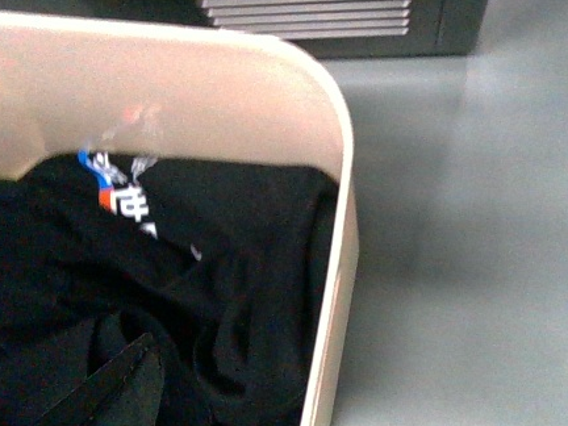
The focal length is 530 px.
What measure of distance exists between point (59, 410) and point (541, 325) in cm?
38.2

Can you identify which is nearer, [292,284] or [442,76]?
[292,284]

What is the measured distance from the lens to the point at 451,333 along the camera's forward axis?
39.2 cm

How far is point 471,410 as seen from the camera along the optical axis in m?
0.376

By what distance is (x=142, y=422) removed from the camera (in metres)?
0.092

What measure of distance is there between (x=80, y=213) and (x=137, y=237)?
51mm

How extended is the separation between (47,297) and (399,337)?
262 mm

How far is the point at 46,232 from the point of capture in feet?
1.371

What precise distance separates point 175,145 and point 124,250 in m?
0.091

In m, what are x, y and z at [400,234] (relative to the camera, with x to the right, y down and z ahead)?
(0.094, 0.017, 0.417)

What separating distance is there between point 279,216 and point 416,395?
0.567 feet

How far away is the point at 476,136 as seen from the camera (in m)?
0.425

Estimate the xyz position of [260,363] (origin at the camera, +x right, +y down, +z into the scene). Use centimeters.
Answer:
(-1.3, 8.7, 30.2)

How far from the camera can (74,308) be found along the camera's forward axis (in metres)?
0.379

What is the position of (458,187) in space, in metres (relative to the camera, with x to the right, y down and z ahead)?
(0.142, -0.021, 0.418)

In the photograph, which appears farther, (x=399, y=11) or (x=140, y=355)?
(x=399, y=11)

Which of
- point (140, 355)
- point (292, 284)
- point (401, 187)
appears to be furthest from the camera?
point (401, 187)

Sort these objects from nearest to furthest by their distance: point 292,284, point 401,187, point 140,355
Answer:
point 140,355, point 292,284, point 401,187

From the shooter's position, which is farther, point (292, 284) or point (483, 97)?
point (483, 97)

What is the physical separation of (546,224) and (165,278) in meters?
0.296

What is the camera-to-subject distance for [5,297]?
0.396m

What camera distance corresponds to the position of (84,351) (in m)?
0.349

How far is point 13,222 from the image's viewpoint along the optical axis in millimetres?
418
